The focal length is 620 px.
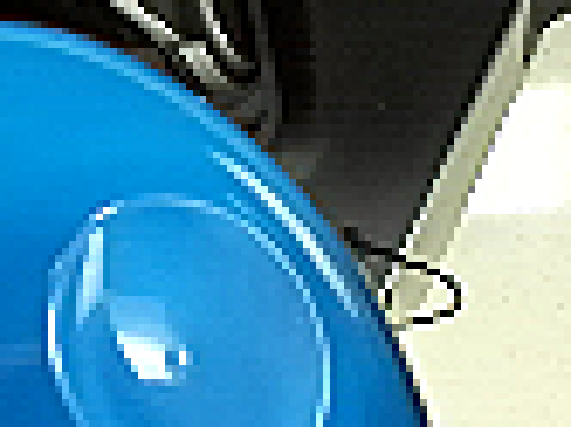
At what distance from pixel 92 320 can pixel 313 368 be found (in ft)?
0.237

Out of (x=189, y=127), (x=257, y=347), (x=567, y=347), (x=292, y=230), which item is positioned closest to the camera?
(x=292, y=230)

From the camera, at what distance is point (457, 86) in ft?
1.230

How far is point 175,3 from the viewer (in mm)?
356

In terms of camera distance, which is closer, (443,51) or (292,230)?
(292,230)

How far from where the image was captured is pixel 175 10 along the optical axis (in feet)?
1.169

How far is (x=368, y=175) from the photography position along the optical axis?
40.0 centimetres

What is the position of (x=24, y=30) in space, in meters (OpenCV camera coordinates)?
(-0.054, -0.038, 0.128)

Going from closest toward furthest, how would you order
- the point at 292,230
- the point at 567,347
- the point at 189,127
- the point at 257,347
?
the point at 292,230
the point at 189,127
the point at 257,347
the point at 567,347

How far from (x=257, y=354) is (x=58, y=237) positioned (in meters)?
0.070

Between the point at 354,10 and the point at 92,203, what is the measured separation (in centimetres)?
26.7

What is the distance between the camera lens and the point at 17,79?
14.2cm

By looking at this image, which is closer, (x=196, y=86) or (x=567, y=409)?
(x=196, y=86)

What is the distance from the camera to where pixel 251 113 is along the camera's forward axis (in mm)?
401

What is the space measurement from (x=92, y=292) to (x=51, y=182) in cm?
3.7

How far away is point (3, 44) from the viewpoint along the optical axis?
0.131 meters

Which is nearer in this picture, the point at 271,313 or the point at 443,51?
the point at 271,313

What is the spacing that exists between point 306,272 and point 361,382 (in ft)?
0.115

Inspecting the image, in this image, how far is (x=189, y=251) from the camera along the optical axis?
6.94 inches

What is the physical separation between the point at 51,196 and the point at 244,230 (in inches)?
2.29

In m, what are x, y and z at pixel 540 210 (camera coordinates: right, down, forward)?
(0.285, -0.004, 0.691)

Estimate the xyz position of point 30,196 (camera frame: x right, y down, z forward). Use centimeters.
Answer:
(-7.2, -0.5, 17.8)

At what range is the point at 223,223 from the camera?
17.0 centimetres
